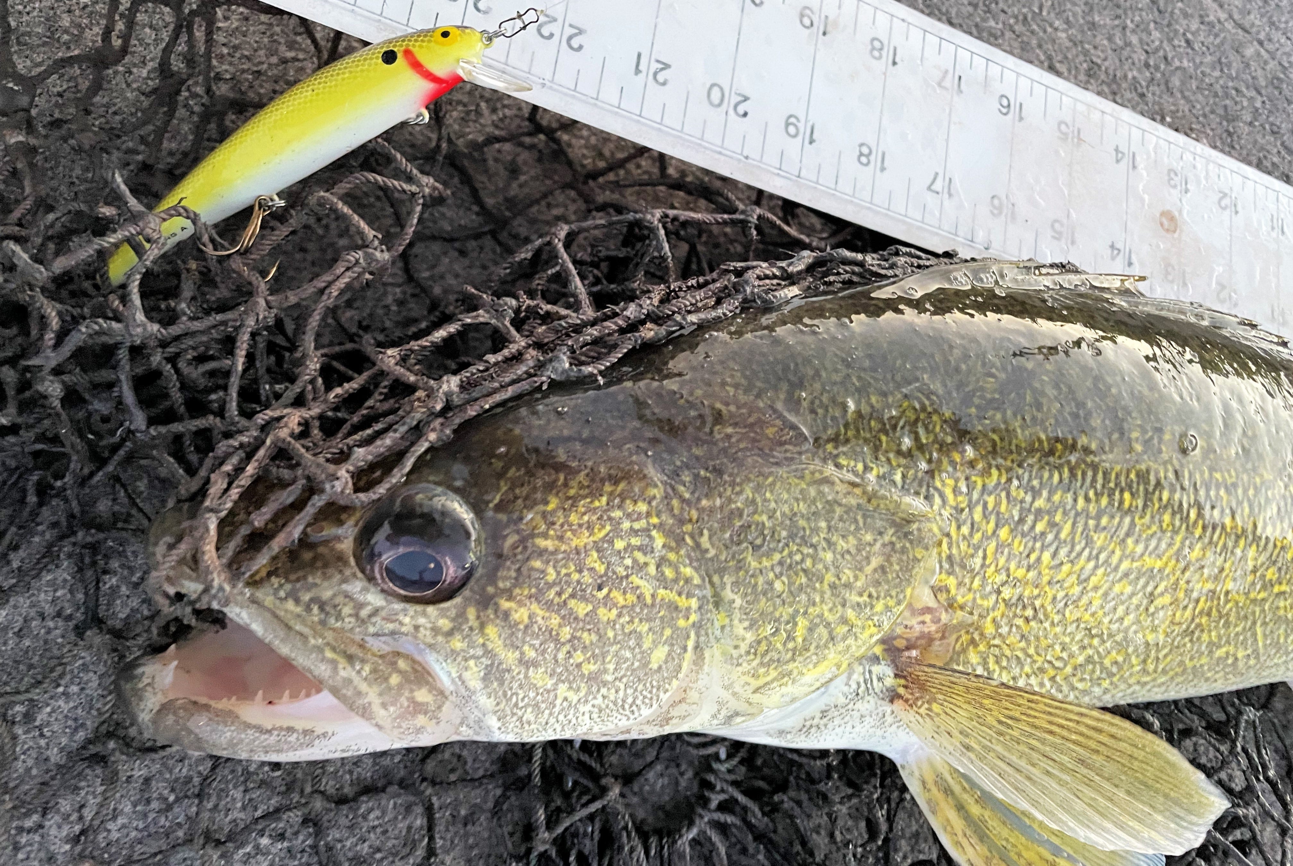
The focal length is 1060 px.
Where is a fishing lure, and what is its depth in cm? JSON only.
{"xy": [328, 125], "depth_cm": 32.6}
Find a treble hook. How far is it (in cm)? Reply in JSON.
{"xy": [251, 225], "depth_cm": 33.1}
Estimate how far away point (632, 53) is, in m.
0.395
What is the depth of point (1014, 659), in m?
0.346
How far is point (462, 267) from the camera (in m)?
0.408
